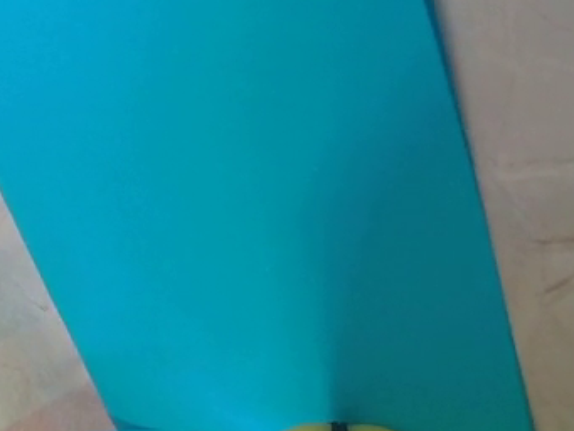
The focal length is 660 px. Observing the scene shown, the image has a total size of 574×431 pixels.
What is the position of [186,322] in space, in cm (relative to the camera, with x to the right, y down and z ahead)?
(-1.7, 1.8, 11.3)

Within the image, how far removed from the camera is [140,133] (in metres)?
0.101

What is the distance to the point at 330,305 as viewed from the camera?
0.282ft

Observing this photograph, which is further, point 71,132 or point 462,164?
point 71,132

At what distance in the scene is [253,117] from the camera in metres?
0.083

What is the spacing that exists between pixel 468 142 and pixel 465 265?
1.3 cm

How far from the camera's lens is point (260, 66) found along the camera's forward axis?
79mm

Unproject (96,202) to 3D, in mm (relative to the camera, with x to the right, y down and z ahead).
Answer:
(-33, -2, 119)

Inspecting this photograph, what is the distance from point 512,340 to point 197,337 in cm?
5.9

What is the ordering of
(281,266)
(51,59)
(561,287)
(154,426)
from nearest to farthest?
(561,287) < (281,266) < (51,59) < (154,426)

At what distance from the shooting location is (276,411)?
4.12 inches

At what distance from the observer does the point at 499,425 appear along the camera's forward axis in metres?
0.073

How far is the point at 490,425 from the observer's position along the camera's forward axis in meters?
0.074

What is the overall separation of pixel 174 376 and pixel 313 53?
2.91 inches

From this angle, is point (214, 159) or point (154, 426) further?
point (154, 426)

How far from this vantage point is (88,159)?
11.5 cm

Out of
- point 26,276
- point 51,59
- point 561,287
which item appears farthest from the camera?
point 26,276

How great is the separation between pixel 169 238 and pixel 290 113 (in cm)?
3.8

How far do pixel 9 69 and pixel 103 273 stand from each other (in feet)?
0.133

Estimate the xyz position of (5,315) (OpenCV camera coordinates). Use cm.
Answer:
(-7.4, 2.6, 17.9)

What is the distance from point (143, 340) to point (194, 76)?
59mm

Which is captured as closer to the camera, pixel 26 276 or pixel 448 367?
pixel 448 367

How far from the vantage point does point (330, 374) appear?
0.299ft
